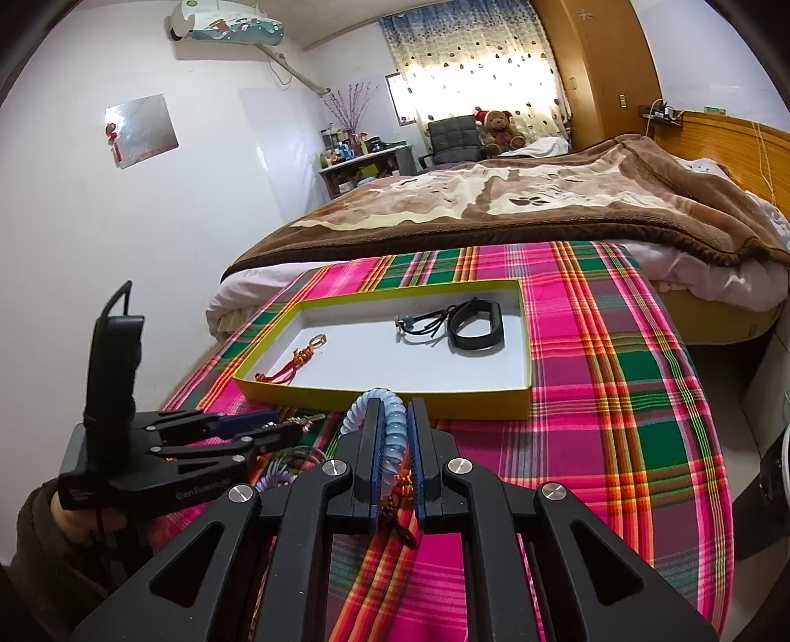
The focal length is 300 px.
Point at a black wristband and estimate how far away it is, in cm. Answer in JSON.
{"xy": [475, 306], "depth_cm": 30.4}
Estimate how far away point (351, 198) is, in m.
1.304
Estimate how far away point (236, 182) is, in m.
1.553
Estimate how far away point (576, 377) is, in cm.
20.6
